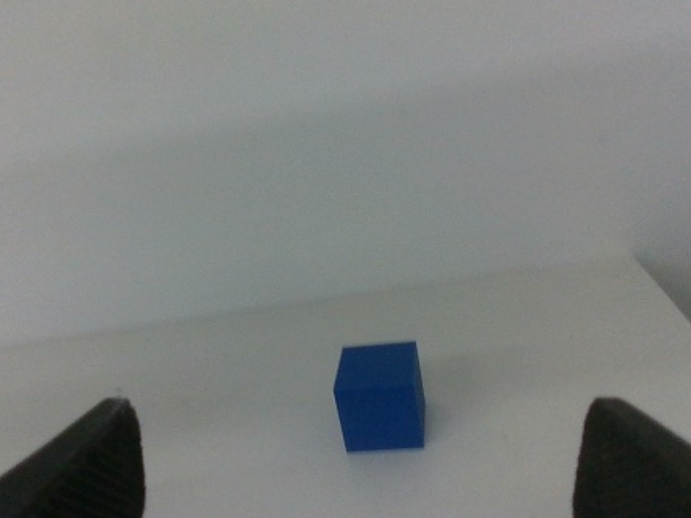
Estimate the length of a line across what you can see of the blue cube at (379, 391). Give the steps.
Actual size: about 6.5 cm
Opposite edges: (375, 344), (384, 449)
Size in pixels = sqrt((384 - 375)^2 + (449 - 344)^2) = 105 px
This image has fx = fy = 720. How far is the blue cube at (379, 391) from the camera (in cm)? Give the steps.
Distance = focal length * actual size / size in pixels = 720 * 6.5 / 105 = 44.6 cm
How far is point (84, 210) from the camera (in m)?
0.646
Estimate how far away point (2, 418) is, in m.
0.562
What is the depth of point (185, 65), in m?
0.585
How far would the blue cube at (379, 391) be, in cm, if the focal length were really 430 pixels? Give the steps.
Distance = focal length * actual size / size in pixels = 430 * 6.5 / 105 = 26.6 cm
